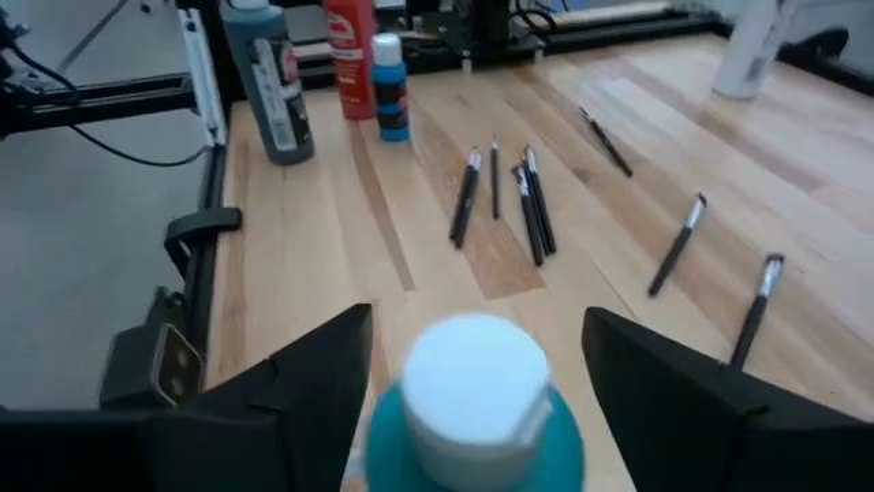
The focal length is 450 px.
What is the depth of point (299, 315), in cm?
30.3
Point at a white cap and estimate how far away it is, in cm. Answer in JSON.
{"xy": [387, 41], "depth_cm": 41.1}
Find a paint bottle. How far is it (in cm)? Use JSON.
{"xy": [283, 100], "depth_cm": 39.8}
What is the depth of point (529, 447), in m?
0.07
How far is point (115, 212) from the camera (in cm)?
175.8
